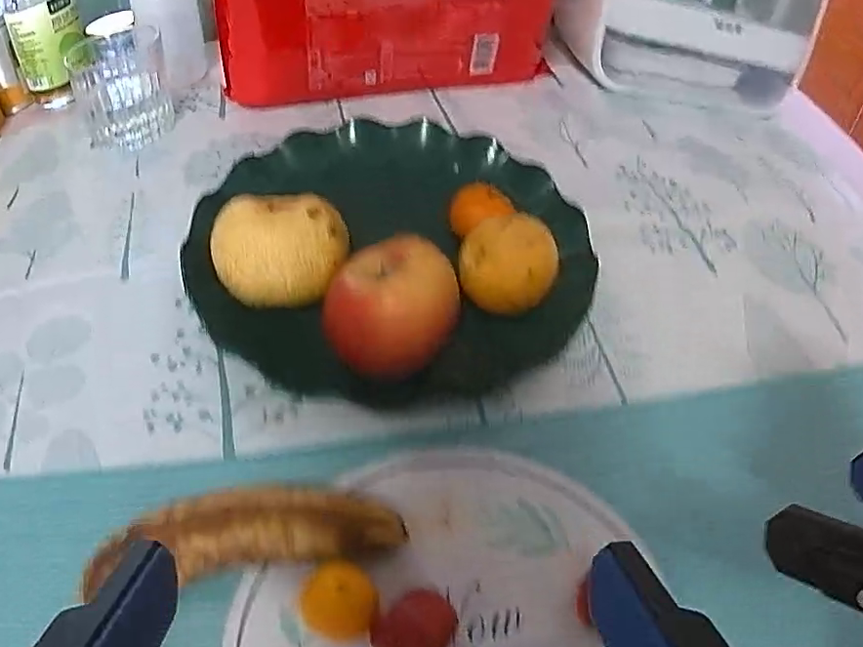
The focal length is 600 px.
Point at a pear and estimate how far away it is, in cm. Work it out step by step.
Pixel: (278, 248)
Edge pixels: (209, 251), (349, 251)
Span in pixels = 349 - 209 = 140 px
Actual span ≈ 7.2 cm
Depth = focal length * actual span / span in pixels = 600 * 7.2 / 140 = 30.9 cm
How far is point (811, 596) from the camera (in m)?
0.238
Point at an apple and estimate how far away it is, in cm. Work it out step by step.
Pixel: (391, 305)
Edge pixels: (340, 357), (443, 255)
Span in pixels = sqrt((443 - 340)^2 + (357 - 255)^2) = 145 px
Actual span ≈ 6.8 cm
Depth = focal length * actual span / span in pixels = 600 * 6.8 / 145 = 28.1 cm
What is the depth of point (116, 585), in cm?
9.5
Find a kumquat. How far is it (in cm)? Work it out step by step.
Pixel: (339, 599)
Edge pixels: (301, 587), (374, 615)
Span in pixels = sqrt((374 - 301)^2 + (615 - 587)^2) = 78 px
Actual span ≈ 3.0 cm
Depth = focal length * actual span / span in pixels = 600 * 3.0 / 78 = 23.1 cm
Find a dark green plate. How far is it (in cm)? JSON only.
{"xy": [379, 158], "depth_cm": 39.6}
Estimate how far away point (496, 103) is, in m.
0.469
